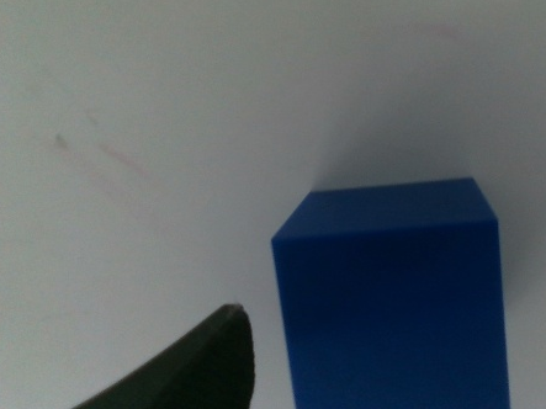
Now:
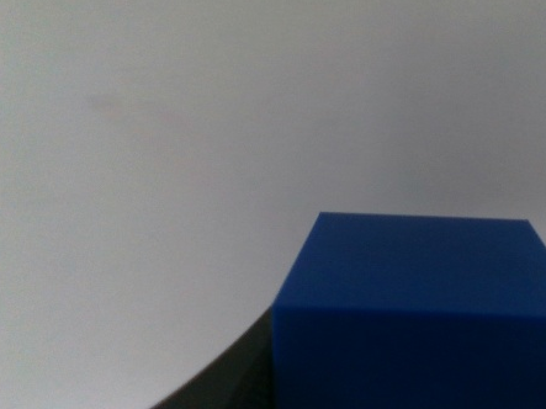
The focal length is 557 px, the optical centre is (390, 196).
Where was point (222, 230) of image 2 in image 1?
[122, 293]
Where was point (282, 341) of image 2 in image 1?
on the gripper
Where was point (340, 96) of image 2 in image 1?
[257, 149]
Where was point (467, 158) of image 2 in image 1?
hidden
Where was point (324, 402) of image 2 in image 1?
moved
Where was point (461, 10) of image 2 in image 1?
[392, 61]
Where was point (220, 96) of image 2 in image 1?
[119, 144]
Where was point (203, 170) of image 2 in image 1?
[100, 225]
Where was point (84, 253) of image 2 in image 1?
out of view
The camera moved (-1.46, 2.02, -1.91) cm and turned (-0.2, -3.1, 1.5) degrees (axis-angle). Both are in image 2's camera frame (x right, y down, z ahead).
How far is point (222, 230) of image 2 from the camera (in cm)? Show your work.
Match in image 1: (122, 293)
Lens distortion: small
Without the rotation = (122, 293) rotated by (0.2, 3.1, -1.5) degrees = (161, 295)
Shift in y = 295 - 230 = 65 px
Pixels from centre = 295 - 196 = 99 px
Depth = (focal length × move down - pixels from centre × move ahead) / shift = (557 × 2.02 - 99 × (-1.91)) / 65 = (1125.14 - (-189.09)) / 65 = 1314.23 / 65 = 20.2 cm
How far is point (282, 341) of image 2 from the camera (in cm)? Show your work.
Match in image 1: it moves with the camera, so can't triangulate
Depth by eye ≈ 9.8 cm
